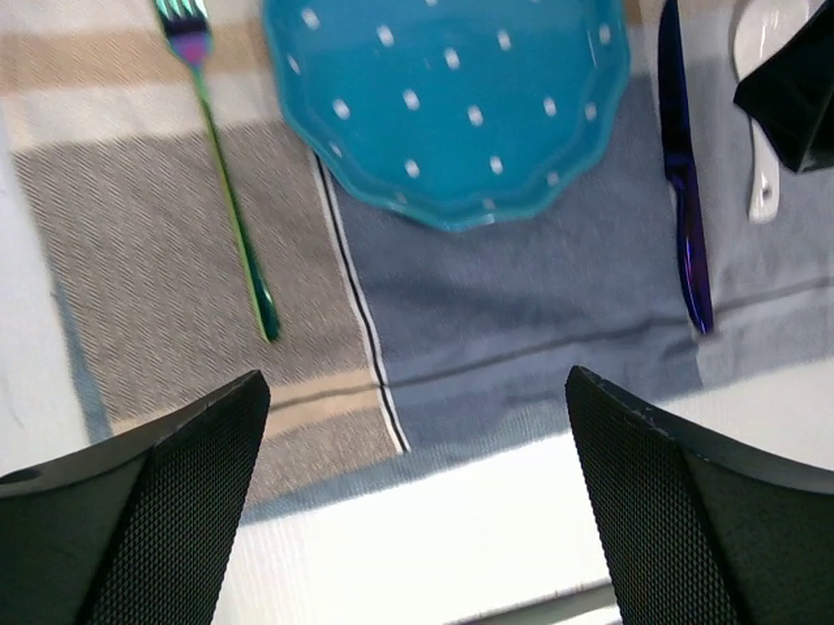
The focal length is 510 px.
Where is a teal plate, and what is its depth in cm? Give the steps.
Pixel: (452, 113)
Endpoints: (284, 115), (614, 115)
Size in pixels = 614 - 284 = 330 px
Physical size ≈ 17.6 cm
Depth = focal length * physical size / size in pixels = 510 * 17.6 / 330 = 27.2 cm
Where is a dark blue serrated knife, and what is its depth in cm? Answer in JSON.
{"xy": [679, 159], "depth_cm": 30.5}
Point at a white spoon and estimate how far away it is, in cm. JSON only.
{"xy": [769, 25], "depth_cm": 30.2}
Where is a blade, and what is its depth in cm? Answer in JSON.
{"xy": [670, 46], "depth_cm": 29.8}
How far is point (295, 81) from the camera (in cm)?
25.0
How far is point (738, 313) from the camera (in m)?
0.319
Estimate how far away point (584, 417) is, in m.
0.133
